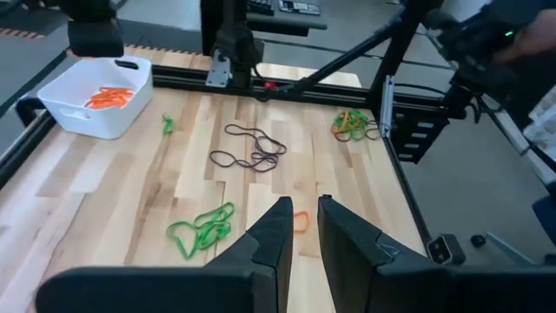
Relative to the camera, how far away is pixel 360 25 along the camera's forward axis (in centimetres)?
356.9

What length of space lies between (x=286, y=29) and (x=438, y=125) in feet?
1.950

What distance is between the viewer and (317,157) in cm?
61.6

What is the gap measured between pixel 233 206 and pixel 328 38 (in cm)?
307.7

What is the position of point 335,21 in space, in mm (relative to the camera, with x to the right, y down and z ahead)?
(702, -1748, 3544)

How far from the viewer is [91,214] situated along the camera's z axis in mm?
453

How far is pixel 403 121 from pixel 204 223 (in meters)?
0.621

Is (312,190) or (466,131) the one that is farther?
(466,131)

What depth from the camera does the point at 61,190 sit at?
0.473 metres

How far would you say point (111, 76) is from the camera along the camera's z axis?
0.664 m

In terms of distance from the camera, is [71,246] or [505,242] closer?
[71,246]

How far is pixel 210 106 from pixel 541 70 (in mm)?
2776

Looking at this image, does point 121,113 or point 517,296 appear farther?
point 121,113

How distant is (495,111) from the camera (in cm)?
260.8

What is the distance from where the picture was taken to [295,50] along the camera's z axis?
2.847m

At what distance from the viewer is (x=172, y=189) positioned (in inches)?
19.94

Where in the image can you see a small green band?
(167, 123)

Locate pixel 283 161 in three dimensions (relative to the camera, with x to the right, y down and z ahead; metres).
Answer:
(0.007, 0.004, 0.596)
